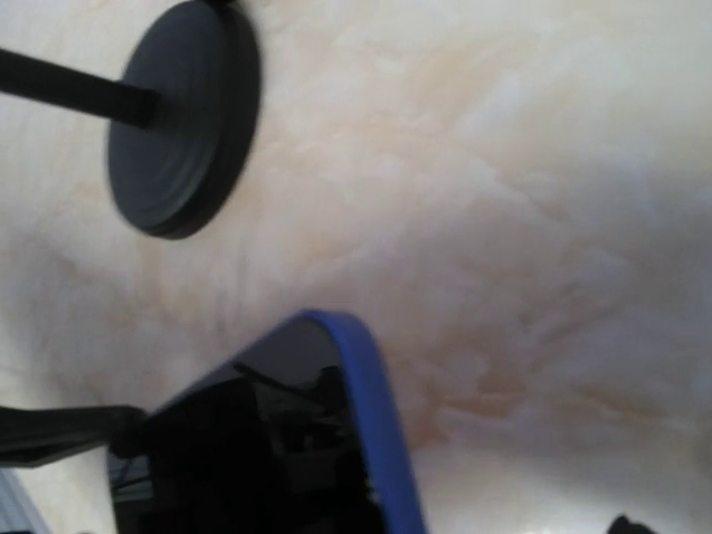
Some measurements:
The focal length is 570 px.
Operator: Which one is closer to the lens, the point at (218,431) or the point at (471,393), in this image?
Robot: the point at (218,431)
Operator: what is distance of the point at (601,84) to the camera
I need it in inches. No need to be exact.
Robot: 5 inches
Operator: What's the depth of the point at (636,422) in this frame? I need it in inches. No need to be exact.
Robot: 5 inches
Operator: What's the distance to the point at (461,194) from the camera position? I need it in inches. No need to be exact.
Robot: 6 inches
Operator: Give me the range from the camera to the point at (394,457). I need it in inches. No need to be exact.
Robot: 3 inches
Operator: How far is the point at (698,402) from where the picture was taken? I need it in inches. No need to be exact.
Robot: 5 inches
